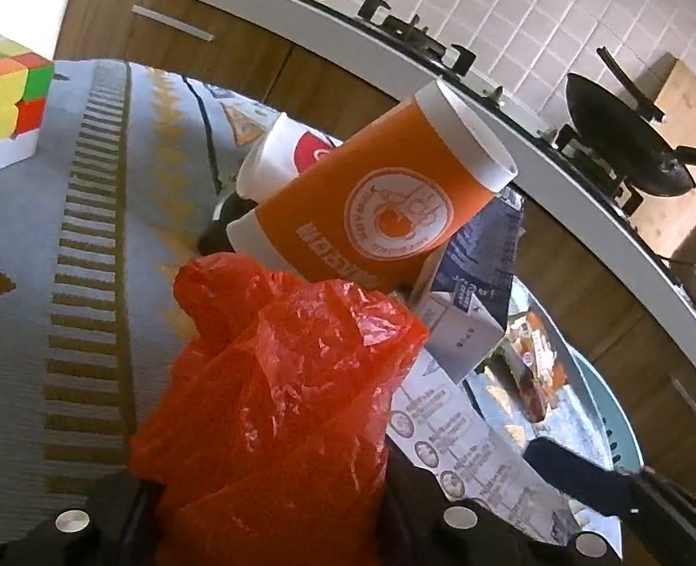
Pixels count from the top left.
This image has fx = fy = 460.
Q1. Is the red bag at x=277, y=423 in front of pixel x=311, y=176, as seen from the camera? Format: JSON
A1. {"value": true}

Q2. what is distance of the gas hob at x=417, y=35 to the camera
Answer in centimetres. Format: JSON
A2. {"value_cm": 70.4}

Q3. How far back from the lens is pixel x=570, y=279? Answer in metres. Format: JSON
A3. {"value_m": 0.565}

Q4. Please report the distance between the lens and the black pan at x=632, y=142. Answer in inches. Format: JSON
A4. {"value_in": 24.1}

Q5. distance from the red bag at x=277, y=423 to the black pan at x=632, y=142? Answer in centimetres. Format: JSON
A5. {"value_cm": 76.4}

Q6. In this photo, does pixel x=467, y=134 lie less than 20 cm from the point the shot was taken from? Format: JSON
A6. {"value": true}

